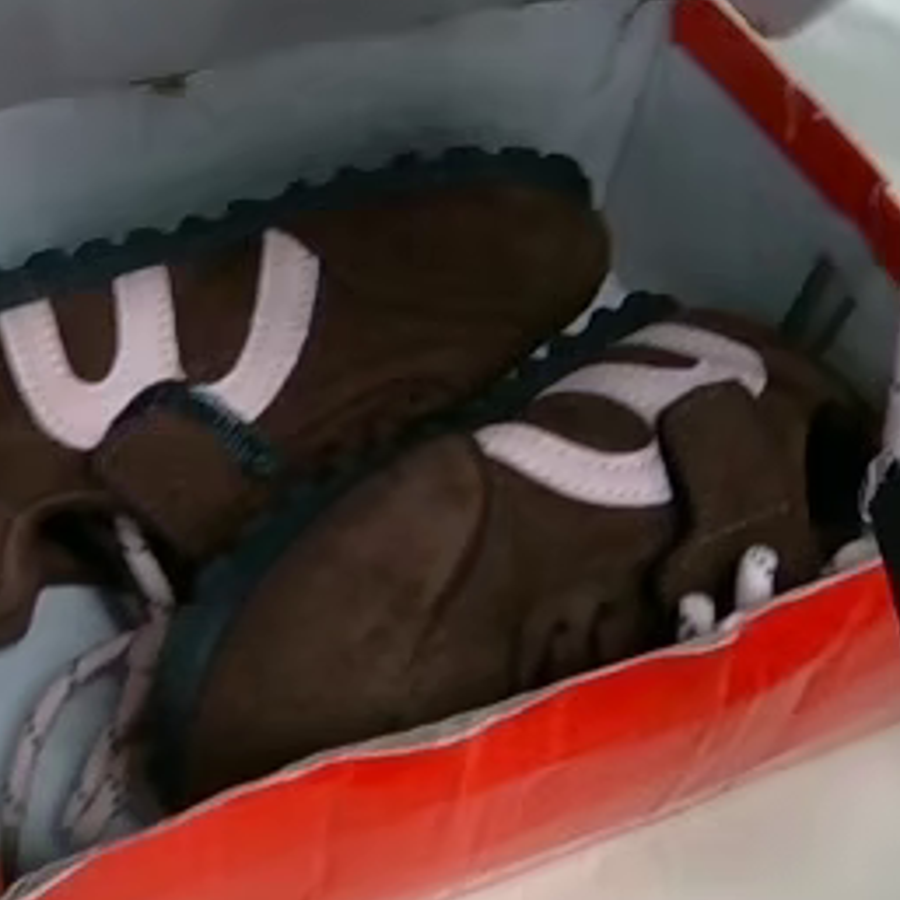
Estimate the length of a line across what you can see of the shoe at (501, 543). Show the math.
Actual size ≈ 14.4 cm
Opposite edges: (150, 714), (837, 382)
Size in the image = √((837 − 150)² + (714 − 382)²) = 763 px
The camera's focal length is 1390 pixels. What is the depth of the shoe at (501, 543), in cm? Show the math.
Depth = focal length × actual size / size in the image = 1390 × 14.4 / 763 = 26.2 cm
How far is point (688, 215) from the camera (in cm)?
31.6
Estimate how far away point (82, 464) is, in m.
0.26
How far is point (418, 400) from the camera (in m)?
0.27
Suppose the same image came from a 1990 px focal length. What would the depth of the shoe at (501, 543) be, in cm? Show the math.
Depth = focal length × actual size / size in the image = 1990 × 14.4 / 763 = 37.6 cm
